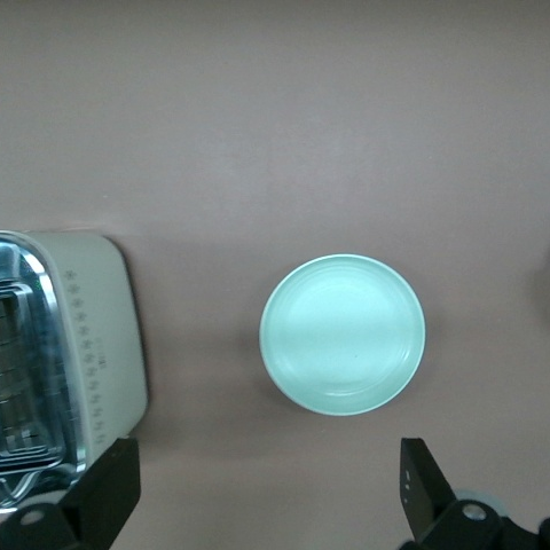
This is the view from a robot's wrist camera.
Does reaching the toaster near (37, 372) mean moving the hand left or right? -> Left.
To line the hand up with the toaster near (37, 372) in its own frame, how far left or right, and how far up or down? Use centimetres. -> The gripper should go 21.7 cm to the left and 3.7 cm down.
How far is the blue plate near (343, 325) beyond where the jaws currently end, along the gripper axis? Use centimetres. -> About 38.7 cm.
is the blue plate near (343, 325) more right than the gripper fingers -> yes
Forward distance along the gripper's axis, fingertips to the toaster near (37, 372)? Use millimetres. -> I'd say 214 mm.
